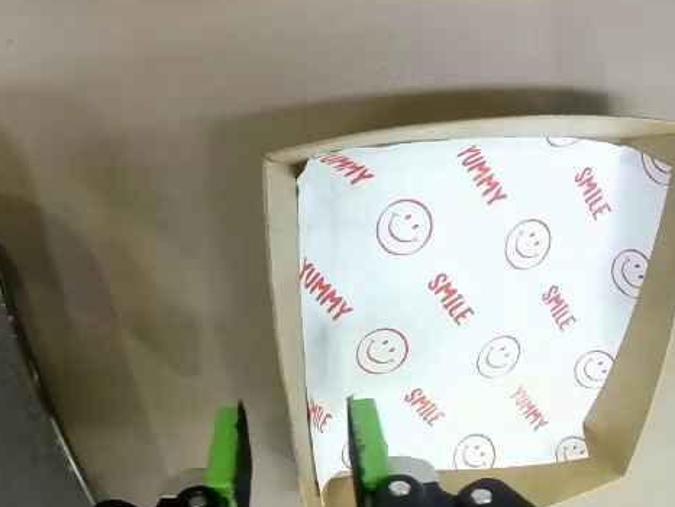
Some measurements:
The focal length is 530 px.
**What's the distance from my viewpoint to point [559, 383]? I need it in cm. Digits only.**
19.5

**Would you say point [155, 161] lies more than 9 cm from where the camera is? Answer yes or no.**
Yes.

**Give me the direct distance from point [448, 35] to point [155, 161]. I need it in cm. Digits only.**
9.2

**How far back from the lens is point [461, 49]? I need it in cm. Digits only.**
14.6

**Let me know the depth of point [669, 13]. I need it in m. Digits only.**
0.151

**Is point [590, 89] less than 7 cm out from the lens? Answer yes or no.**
No.

